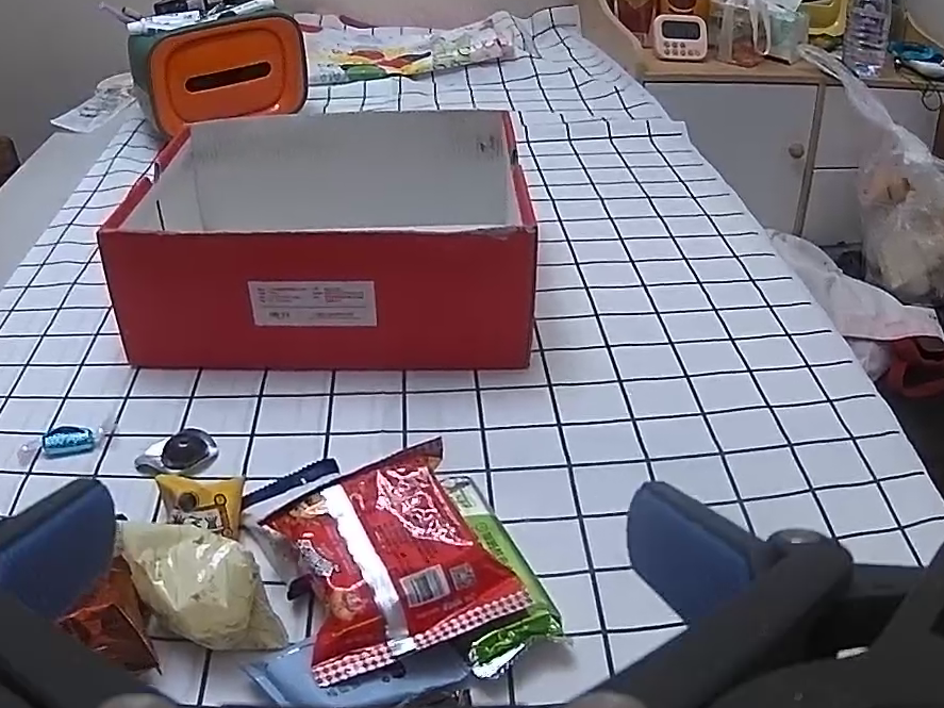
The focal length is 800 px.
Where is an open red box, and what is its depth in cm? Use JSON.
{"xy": [324, 301], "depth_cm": 50.6}
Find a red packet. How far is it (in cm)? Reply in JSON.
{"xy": [403, 557], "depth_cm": 34.4}
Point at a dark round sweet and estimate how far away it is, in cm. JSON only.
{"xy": [182, 454], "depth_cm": 46.8}
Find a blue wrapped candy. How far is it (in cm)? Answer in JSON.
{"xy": [65, 438], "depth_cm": 47.7}
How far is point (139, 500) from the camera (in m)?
0.443
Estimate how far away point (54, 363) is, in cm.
56.6
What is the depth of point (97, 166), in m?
0.884
